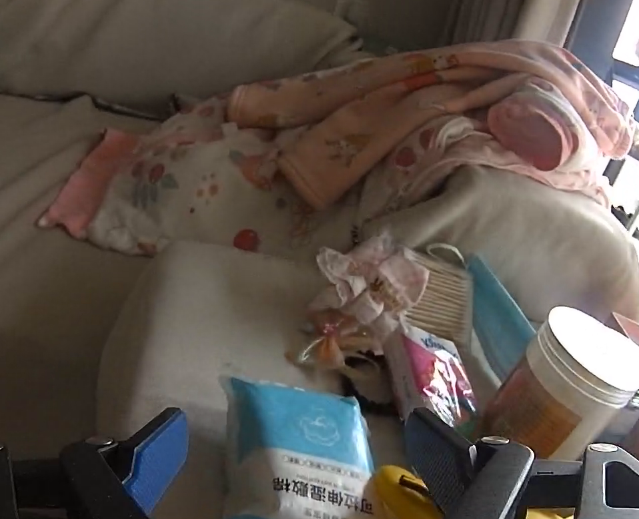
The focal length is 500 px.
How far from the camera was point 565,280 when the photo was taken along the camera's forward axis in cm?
47.1

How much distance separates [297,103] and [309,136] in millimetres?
102

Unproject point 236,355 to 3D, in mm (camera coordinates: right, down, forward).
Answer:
(-52, 60, 308)

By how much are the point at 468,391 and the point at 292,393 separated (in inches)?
5.31

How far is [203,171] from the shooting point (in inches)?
20.05

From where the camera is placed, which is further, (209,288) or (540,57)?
(540,57)

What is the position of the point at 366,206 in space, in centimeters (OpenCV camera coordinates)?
(4.3, -4.8, 45.3)

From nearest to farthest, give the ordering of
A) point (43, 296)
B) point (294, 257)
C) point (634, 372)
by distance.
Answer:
point (634, 372), point (43, 296), point (294, 257)

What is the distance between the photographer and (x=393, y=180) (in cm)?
44.7

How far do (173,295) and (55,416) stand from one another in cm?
19.7

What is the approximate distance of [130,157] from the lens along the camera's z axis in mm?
573

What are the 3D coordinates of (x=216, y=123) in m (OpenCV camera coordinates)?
(-0.128, -0.172, 0.604)

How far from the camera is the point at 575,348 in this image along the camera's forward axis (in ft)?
0.832

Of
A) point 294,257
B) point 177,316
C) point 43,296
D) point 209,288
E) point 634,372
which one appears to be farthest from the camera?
point 294,257

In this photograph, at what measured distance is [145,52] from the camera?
815 mm

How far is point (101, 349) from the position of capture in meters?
0.384

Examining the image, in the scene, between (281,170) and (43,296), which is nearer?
(43,296)

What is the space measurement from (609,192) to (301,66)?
599mm

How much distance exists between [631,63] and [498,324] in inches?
111.07

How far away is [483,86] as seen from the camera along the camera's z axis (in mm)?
469

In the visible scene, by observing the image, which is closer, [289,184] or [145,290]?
[145,290]

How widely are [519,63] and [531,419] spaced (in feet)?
1.217

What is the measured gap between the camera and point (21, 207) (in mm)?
472
